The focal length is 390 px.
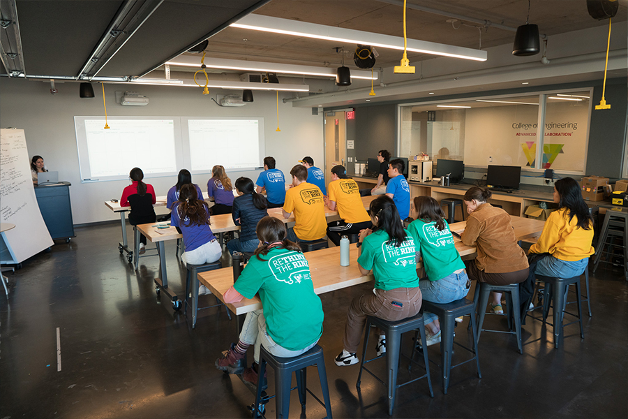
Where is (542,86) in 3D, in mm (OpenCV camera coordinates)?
(3550, -1913, 6105)

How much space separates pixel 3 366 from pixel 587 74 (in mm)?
6791

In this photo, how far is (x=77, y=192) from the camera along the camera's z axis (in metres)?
7.97

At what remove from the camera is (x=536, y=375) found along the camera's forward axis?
2842 mm

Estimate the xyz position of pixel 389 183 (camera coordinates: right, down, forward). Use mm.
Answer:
(931, -325, 4879)

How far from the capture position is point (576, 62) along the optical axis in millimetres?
4773

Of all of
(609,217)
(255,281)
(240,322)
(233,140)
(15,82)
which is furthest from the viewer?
(233,140)

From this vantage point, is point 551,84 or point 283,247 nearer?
point 283,247

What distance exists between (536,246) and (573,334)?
2.70ft

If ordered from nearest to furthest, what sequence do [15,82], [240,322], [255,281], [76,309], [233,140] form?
[255,281]
[240,322]
[76,309]
[15,82]
[233,140]

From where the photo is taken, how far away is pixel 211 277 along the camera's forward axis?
2.77 m

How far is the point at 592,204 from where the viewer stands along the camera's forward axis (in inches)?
204

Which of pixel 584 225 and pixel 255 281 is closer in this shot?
pixel 255 281

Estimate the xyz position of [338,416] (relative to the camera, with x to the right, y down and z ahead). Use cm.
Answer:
(15, 129, 246)

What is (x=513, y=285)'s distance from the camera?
310 centimetres

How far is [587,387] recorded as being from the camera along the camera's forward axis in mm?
2686

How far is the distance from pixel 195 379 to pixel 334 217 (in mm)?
2661

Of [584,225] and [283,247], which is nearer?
[283,247]

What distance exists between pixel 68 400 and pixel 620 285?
544 centimetres

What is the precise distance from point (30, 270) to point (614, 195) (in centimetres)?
777

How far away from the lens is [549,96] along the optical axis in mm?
6152

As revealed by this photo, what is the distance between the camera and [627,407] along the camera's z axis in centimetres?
248

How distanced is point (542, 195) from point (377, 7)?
3721 mm
